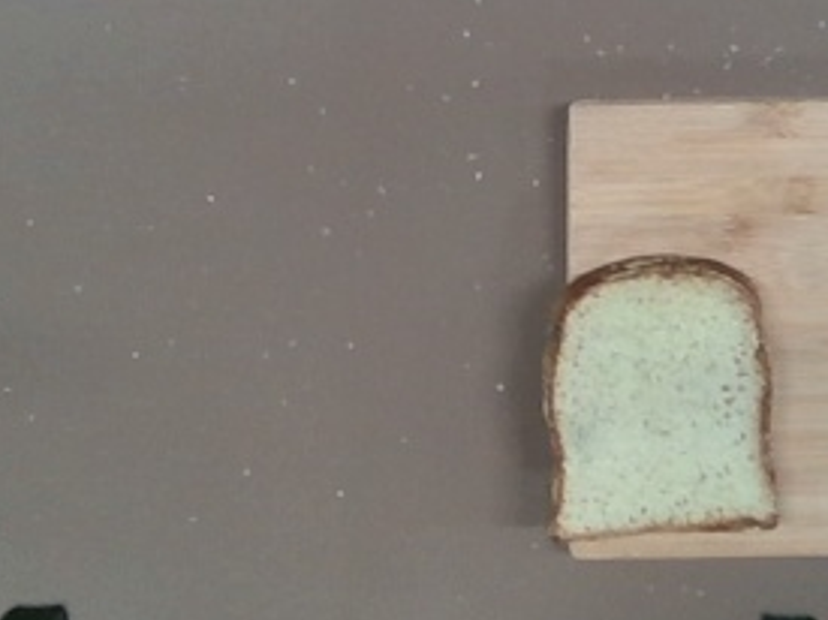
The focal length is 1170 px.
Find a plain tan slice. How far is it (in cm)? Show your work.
Pixel: (660, 395)
Opposite edges: (650, 256), (665, 530)
Size in the image = √((665 − 650)² + (530 − 256)²) = 274 px
Actual size ≈ 14.1 cm
Depth = focal length × actual size ÷ size in the image = 1170 × 14.1 ÷ 274 = 60.2 cm
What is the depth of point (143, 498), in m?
0.61
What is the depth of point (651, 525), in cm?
58.2
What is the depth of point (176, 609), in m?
0.63
